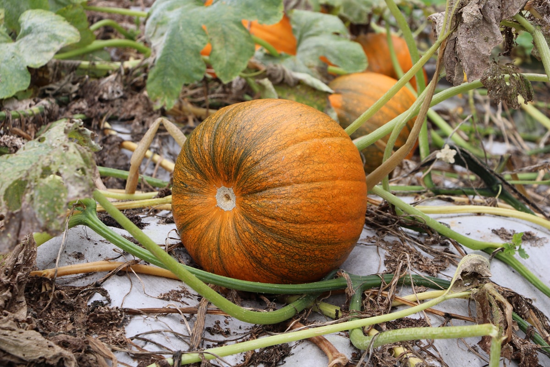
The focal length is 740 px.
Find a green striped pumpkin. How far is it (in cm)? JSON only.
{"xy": [269, 193], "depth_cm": 90.0}
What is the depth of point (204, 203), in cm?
95.1
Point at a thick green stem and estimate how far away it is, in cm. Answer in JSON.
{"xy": [199, 283], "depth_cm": 80.7}
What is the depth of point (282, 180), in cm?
89.8
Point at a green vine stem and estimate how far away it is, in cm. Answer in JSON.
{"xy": [226, 281], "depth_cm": 88.8}
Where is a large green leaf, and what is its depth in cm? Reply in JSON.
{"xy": [319, 44], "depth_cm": 145.9}
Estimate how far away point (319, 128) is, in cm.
94.1
